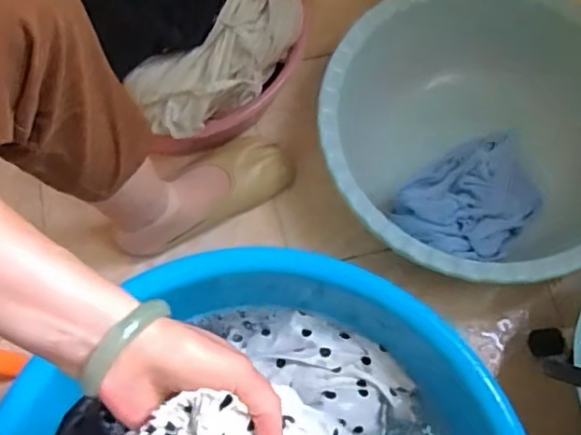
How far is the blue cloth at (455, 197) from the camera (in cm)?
74.7
